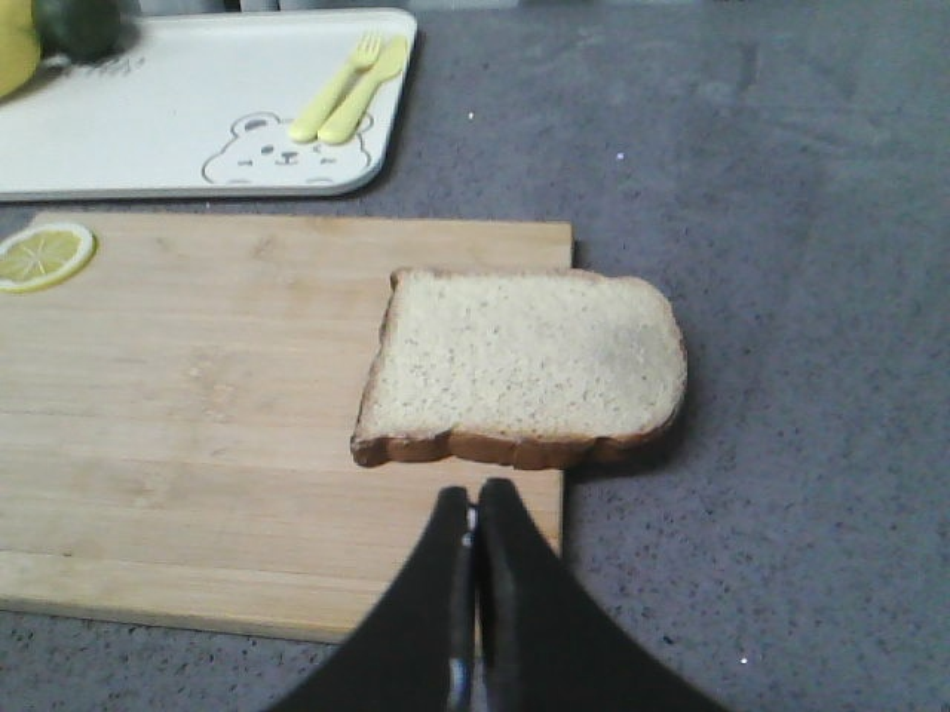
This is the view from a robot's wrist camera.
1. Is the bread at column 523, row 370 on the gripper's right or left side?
Right
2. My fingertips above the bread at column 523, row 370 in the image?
No
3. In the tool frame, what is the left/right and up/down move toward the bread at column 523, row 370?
Right: 0.018 meters / down: 0.052 meters
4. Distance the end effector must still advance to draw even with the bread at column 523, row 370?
0.191 meters
